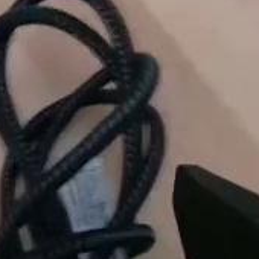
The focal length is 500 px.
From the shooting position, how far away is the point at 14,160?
5.83 inches

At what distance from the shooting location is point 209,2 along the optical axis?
0.194 metres

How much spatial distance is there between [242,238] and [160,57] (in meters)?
0.107

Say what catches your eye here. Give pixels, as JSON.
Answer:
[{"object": "black braided cable", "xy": [66, 204]}]

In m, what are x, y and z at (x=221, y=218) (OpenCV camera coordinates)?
(0.015, 0.015, 0.092)

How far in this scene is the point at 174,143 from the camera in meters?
0.176

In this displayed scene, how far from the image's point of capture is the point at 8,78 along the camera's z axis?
0.168m

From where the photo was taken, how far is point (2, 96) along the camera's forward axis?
149mm

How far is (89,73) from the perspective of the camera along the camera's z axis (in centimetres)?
17.5

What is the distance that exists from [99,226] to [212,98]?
7.5 cm

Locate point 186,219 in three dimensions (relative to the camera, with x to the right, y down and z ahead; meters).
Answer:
(0.011, 0.018, 0.105)

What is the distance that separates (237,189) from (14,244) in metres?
0.060

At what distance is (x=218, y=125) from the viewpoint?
182mm

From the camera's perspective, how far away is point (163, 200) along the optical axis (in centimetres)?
16.9

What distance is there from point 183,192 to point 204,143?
0.241 feet
